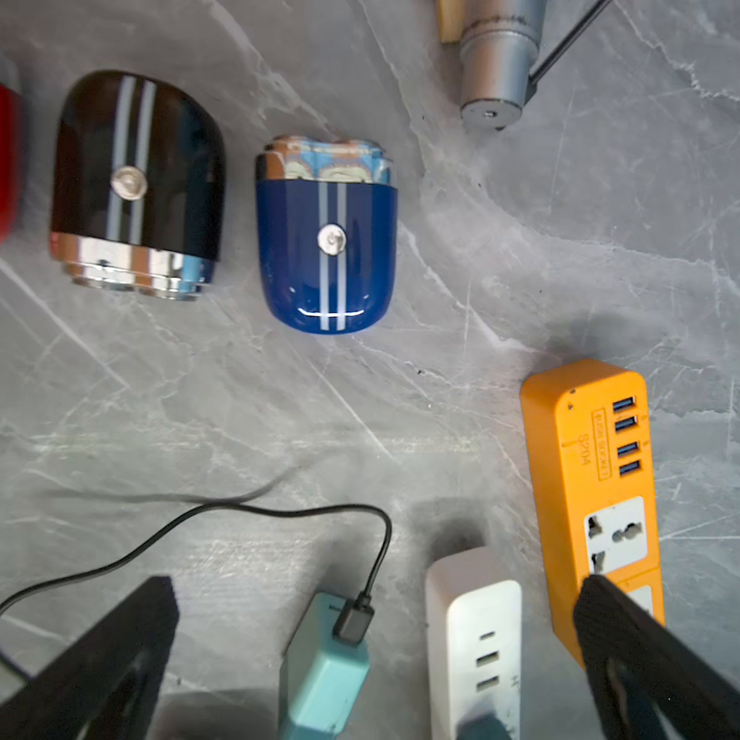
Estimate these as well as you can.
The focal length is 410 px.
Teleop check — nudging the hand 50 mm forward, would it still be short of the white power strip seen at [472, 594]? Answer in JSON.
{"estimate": true}
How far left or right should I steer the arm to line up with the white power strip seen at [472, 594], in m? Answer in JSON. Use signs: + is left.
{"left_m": -0.044}
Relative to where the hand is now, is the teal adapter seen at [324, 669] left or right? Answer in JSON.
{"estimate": "left"}
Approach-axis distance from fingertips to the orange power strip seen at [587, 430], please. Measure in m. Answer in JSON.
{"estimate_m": 0.099}
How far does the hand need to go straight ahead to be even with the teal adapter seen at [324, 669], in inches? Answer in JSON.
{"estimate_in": 1.6}
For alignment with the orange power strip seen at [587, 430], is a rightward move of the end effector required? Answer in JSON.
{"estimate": true}
